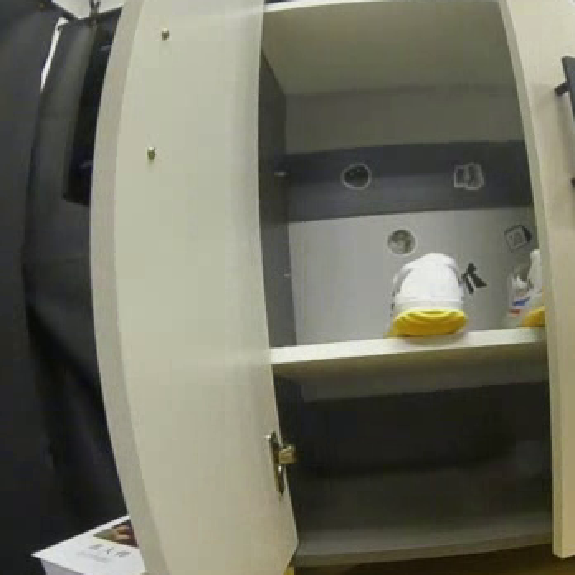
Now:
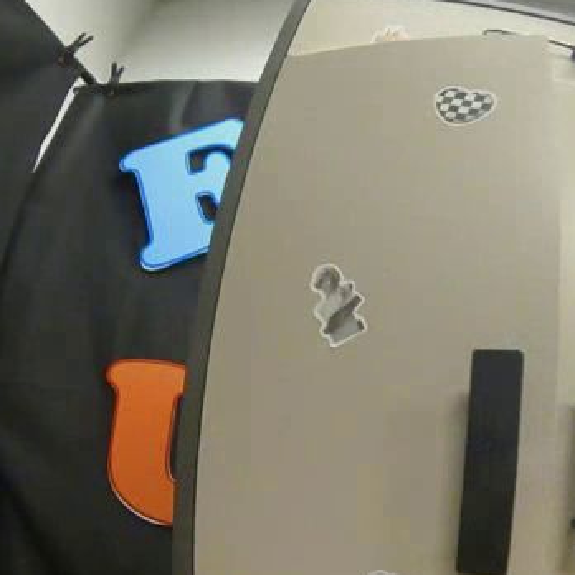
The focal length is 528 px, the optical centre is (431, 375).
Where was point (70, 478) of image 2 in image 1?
hidden
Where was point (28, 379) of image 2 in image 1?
[70, 257]
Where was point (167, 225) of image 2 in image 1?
hidden
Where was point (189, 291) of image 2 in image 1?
hidden
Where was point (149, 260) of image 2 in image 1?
hidden
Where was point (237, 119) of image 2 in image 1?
hidden
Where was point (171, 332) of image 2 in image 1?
hidden
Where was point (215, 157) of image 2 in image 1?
hidden
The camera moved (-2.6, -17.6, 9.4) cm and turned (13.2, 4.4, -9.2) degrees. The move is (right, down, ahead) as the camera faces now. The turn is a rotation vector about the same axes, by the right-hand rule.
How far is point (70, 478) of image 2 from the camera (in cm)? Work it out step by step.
Match in image 1: hidden, so can't triangulate
Depth: about 67.2 cm
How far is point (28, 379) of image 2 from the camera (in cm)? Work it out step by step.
Match in image 1: (70, 257)
Lens distortion: too large to triangulate
Depth: about 67.2 cm
